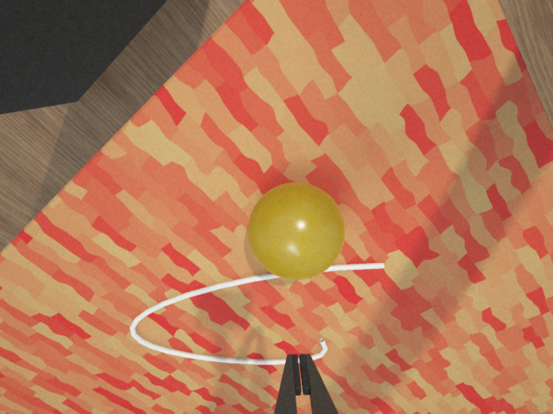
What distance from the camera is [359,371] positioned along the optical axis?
0.32 meters

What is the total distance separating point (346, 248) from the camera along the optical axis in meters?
0.25

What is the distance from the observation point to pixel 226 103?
20.3 cm

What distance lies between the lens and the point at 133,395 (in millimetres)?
324

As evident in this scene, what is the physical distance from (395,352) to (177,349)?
0.22 metres

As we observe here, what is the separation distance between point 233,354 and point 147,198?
0.18m

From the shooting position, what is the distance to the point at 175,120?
20.6 cm

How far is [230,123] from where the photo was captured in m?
0.21

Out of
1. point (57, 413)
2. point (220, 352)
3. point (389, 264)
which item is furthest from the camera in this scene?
point (57, 413)

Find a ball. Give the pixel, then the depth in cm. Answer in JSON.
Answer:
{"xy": [296, 231], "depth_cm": 17.4}

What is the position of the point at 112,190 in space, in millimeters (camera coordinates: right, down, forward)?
(-124, -12, 226)

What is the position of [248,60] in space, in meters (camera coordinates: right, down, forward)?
(-0.018, -0.094, 0.192)

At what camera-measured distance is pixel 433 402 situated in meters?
0.35

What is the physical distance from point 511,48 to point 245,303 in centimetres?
27.7

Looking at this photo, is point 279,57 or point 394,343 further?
point 394,343

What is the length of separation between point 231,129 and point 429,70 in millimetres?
138

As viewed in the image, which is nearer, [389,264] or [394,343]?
[389,264]

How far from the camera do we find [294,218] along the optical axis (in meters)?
0.17
